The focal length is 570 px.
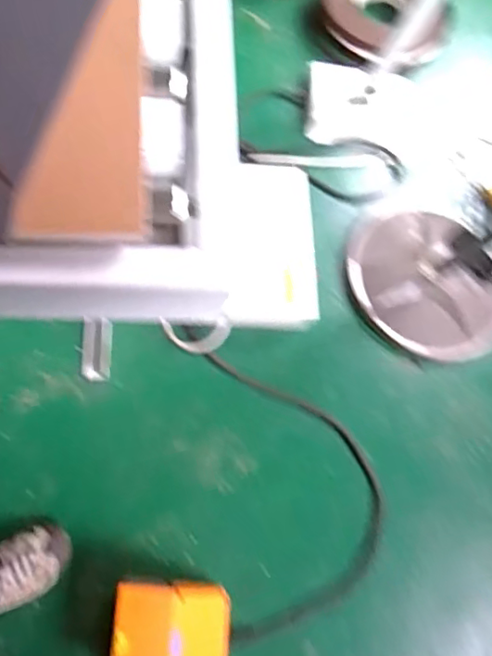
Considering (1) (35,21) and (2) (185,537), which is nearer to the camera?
(1) (35,21)

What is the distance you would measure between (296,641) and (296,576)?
0.137 m

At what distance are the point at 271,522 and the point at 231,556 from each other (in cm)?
11.6

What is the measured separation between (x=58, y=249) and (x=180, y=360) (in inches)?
34.78

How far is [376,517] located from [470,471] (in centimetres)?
25.3

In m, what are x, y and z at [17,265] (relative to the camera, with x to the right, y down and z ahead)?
(-0.231, -0.064, 0.543)

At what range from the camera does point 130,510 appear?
1.386m

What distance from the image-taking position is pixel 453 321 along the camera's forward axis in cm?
156.2

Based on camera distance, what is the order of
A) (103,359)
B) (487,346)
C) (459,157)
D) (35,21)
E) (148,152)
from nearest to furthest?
(148,152) → (35,21) → (103,359) → (487,346) → (459,157)

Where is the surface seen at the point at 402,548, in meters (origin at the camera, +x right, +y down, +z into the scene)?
(0.323, 0.454, 1.442)

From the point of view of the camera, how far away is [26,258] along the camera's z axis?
54.6 centimetres

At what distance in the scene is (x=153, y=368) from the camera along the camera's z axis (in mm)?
1418

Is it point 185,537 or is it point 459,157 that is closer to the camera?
point 185,537

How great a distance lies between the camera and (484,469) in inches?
60.19

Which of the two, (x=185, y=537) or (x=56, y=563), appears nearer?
(x=56, y=563)

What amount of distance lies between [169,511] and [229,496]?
142mm

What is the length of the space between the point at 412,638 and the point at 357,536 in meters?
0.198

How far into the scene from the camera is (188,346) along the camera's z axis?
56.05 inches

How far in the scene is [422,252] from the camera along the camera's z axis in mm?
1586

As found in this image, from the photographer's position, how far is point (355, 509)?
1.453 metres

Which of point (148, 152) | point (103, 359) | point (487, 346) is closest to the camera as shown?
point (148, 152)

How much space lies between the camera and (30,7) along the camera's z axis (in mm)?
677

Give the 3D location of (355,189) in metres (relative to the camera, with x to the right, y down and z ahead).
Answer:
(0.307, -0.412, 1.650)
